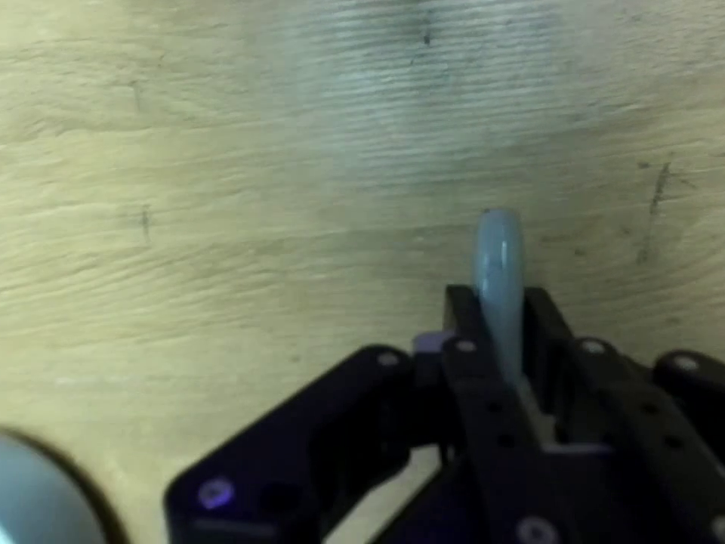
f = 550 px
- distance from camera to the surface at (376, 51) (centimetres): 25
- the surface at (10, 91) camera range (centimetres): 29
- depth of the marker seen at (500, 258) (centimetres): 16
